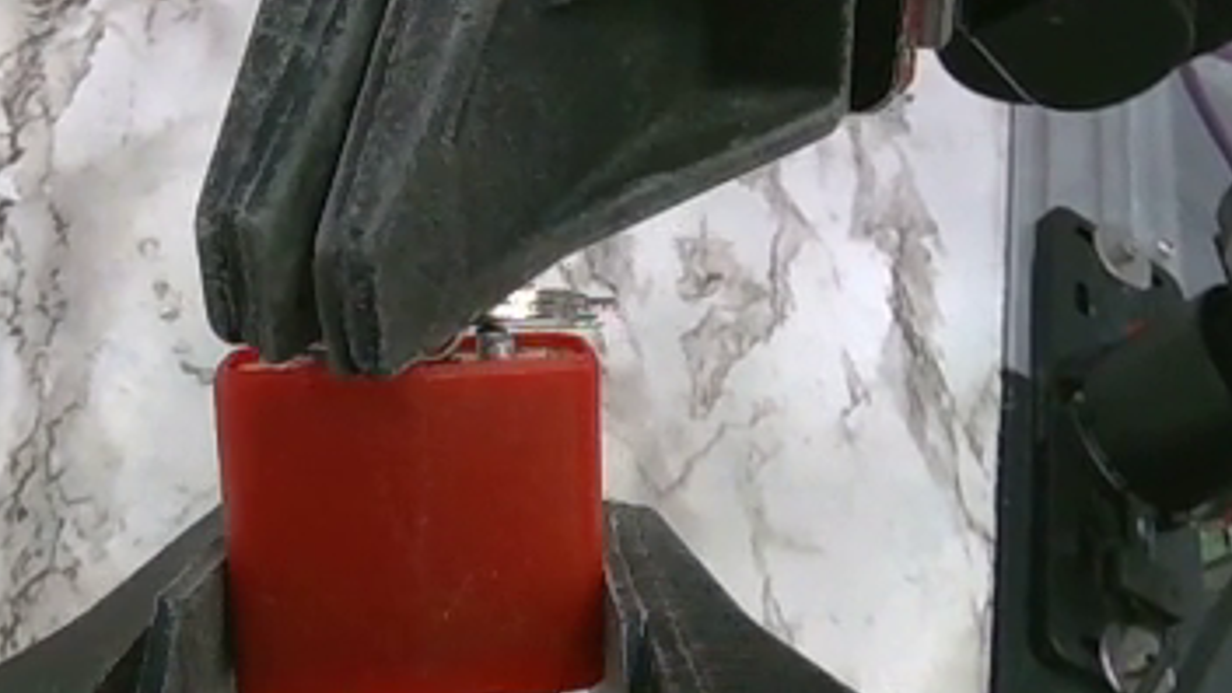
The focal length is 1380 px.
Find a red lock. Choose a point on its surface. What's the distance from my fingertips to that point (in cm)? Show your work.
Where the fingertips would meet: at (429, 536), depth ≈ 14.9 cm
Red lock: at (418, 540), depth ≈ 11.6 cm
Forward = object depth - fingertip depth = 11.6 - 14.9 = -3.3 cm
Right of the fingertips ≈ 0.1 cm
Down from the fingertips ≈ -0.4 cm
Straight-line distance = sqrt(forward^2 + right^2 + down^2) = sqrt((-3.3)^2 + 0.1^2 + (-0.4)^2) = 3.3 cm
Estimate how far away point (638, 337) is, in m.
0.405
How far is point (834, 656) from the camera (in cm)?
38.4
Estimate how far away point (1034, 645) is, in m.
0.419
